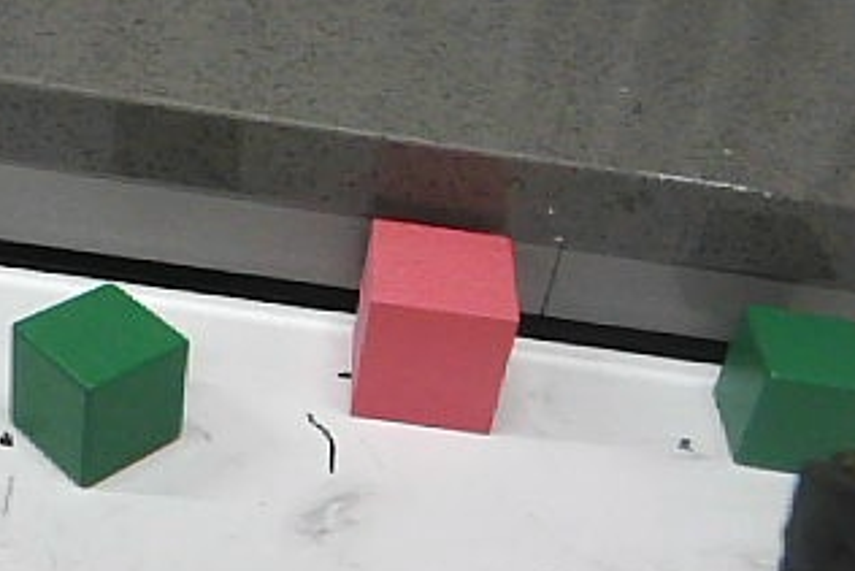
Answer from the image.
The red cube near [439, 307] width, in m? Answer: Maybe 0.060 meters.
